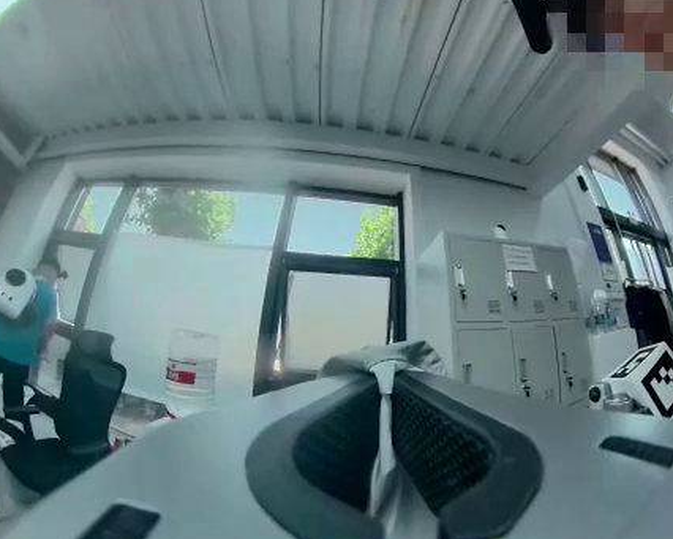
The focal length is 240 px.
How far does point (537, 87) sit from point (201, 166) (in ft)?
10.01

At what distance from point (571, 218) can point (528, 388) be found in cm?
225.8

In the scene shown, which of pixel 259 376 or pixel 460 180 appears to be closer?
pixel 259 376

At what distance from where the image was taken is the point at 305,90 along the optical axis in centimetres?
164.7

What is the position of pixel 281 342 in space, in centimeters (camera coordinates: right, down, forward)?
(-44.5, 58.0, 191.5)

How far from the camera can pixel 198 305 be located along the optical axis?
1.96 metres

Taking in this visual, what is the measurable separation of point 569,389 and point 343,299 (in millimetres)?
1700

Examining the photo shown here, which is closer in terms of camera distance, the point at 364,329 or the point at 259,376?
the point at 259,376

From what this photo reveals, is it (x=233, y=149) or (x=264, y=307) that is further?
(x=233, y=149)

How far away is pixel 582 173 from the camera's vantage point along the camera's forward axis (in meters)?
2.30

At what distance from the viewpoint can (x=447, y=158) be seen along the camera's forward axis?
73.56 inches

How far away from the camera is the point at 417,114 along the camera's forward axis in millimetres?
1697

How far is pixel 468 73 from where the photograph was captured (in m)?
1.26

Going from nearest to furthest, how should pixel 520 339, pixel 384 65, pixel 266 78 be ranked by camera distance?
pixel 520 339 → pixel 384 65 → pixel 266 78

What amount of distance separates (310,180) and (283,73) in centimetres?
94.9

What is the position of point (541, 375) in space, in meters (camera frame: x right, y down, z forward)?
(1.030, 0.583, 0.908)

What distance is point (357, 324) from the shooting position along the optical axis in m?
1.94

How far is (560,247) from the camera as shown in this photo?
1163mm

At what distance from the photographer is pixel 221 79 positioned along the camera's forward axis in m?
1.57

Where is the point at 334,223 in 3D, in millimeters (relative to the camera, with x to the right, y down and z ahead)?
(-28, -421, 2191)

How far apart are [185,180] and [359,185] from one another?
183.4 cm

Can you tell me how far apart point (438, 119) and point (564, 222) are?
1808mm

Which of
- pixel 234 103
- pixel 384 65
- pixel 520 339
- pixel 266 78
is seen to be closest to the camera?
pixel 520 339
